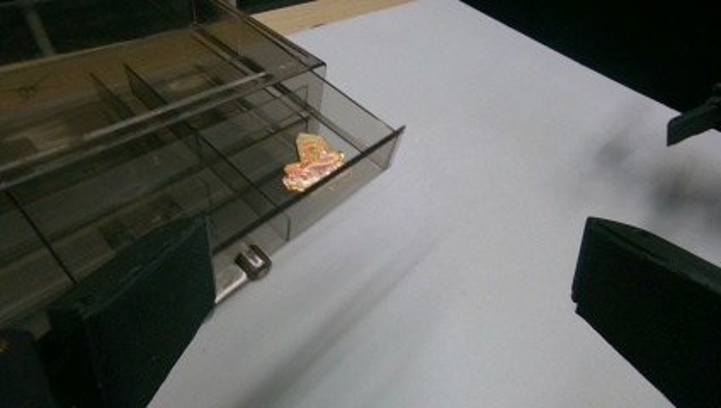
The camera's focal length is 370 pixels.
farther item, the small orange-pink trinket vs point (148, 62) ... Point (148, 62)
